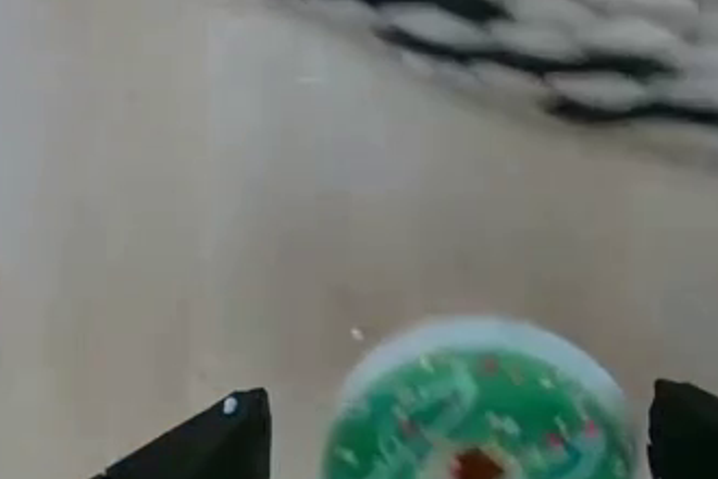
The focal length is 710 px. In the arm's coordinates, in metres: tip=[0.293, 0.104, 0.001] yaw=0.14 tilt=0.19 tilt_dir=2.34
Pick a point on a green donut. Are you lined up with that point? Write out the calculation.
Green donut: at (481, 473)
Where the gripper would land: (456, 403)
Offset right in the picture ≈ 0.004 m
Offset up in the picture ≈ -0.009 m
Picture right, in the arm's axes = (cos(yaw), sin(yaw)) = (cos(0.14), sin(0.14)) = (0.990, 0.140)
Picture up, in the arm's axes = (-sin(yaw), cos(yaw)) = (-0.140, 0.990)
Move = offset right × picture right + offset up × picture up = 0.004 × (0.990, 0.140) + (-0.009) × (-0.140, 0.990) = (0.005, -0.008) m
Target = tip + move = (0.293, 0.104) + (0.005, -0.008) = (0.298, 0.096) m
Distance to move = √(0.005² + (-0.008)²) = 0.009 m
Lined up (within 0.02 m)? 0.009 < 0.02, so yes
